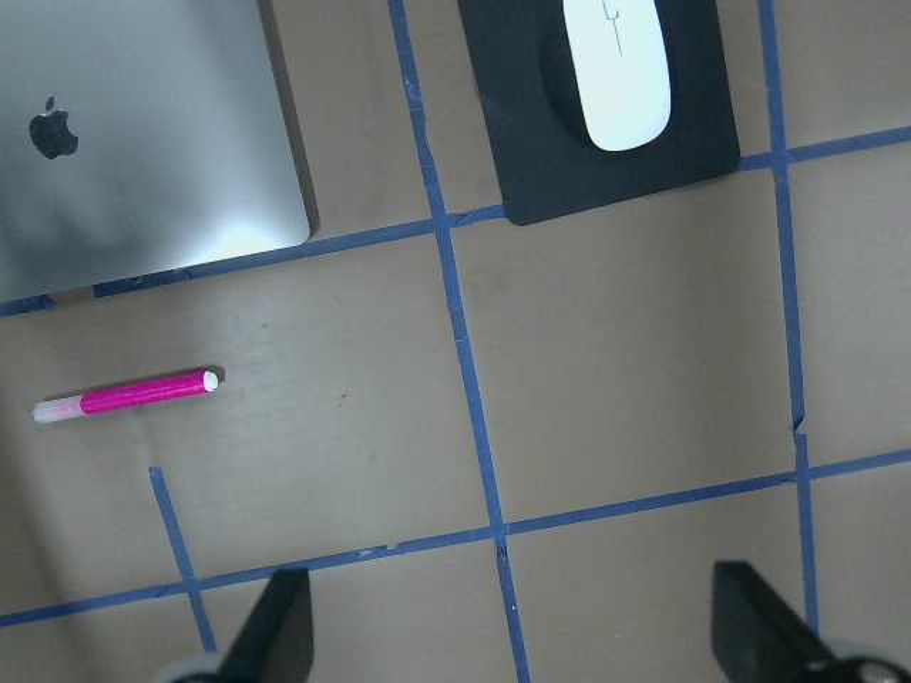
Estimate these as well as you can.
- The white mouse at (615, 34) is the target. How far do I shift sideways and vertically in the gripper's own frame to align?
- It's 9 cm to the right and 22 cm up.
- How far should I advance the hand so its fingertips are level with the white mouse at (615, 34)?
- Around 28 cm forward.
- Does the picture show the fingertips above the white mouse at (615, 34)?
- No.
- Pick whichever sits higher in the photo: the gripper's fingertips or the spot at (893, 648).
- In the photo, the gripper's fingertips appear higher than the spot at (893, 648).
